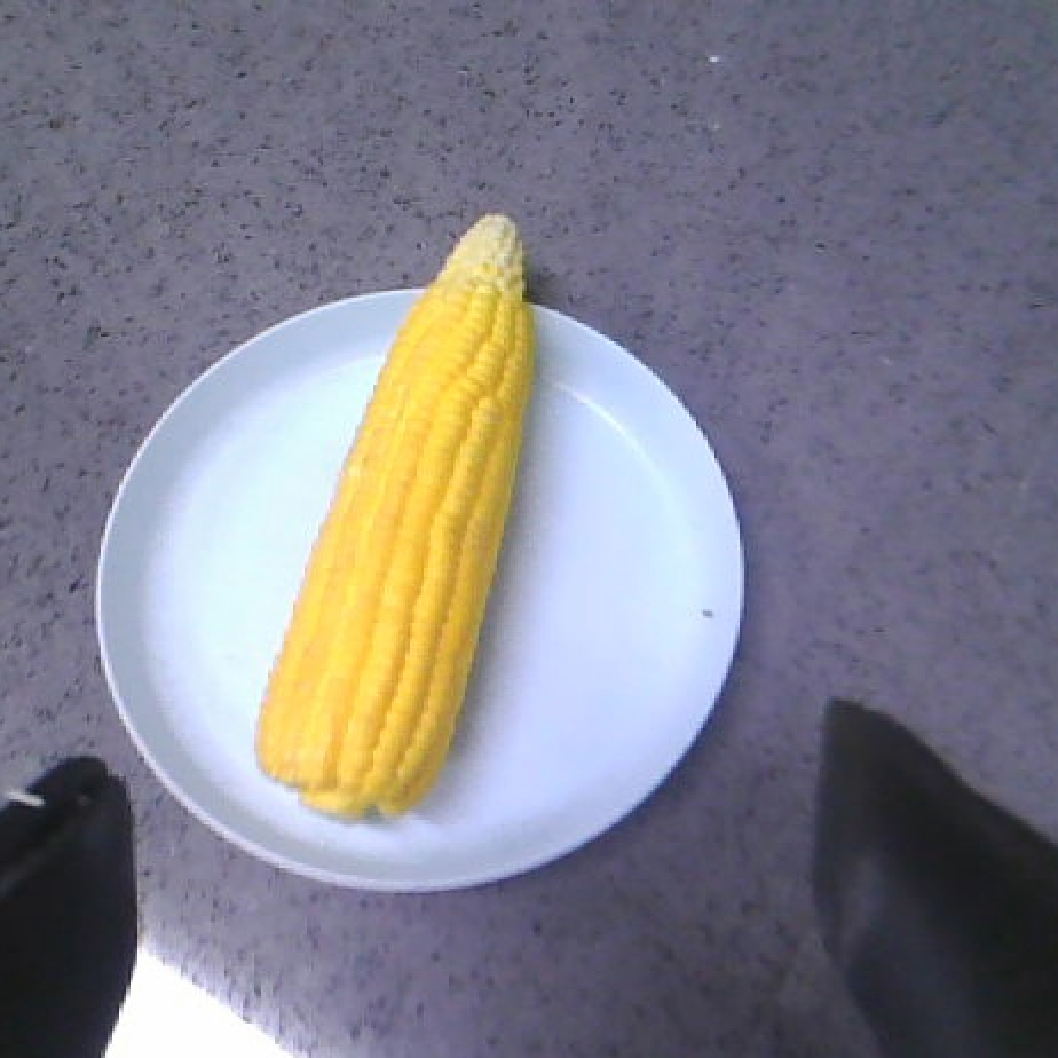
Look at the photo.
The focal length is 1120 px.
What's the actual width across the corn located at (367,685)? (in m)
0.047 m
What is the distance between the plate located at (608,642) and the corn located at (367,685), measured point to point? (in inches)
3.1 in
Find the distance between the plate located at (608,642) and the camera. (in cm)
32.9 cm
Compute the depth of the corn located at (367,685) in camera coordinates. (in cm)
28.5 cm
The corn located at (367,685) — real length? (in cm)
18.1 cm
